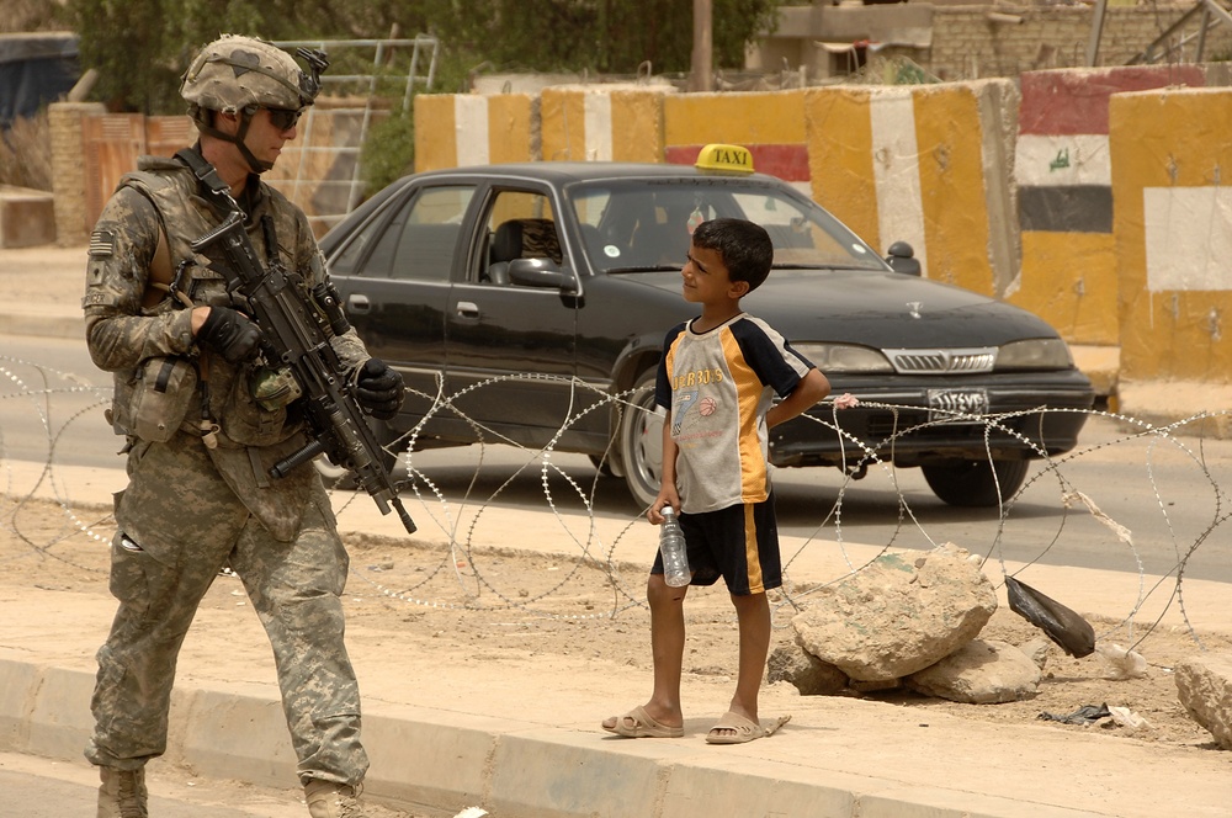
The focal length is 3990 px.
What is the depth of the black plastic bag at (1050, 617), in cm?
1287.5
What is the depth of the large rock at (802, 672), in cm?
1262.5
